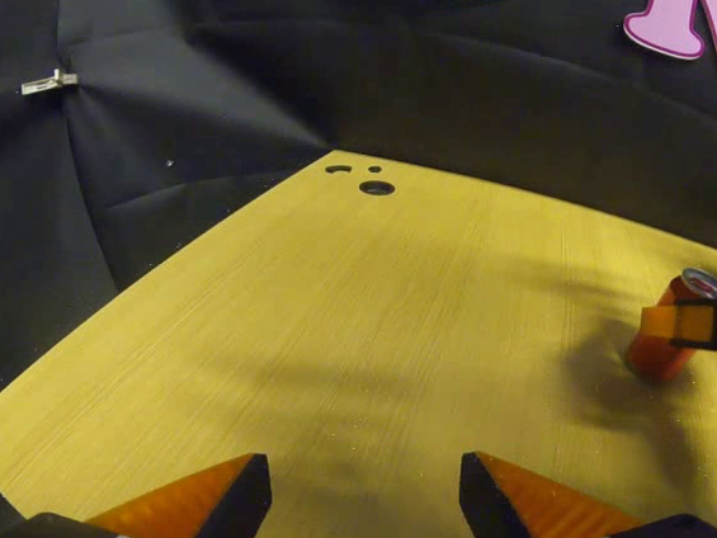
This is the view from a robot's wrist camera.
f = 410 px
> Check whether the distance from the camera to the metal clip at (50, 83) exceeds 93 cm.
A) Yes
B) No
B
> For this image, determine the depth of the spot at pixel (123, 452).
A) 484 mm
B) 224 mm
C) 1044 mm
B
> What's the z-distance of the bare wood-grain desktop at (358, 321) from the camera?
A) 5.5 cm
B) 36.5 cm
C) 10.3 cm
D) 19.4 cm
B
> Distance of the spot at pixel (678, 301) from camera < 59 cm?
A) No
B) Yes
B
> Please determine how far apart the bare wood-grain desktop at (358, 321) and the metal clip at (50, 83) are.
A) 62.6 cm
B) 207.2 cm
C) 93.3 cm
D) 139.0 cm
A
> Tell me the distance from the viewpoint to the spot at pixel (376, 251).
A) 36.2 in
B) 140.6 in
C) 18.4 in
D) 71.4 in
C
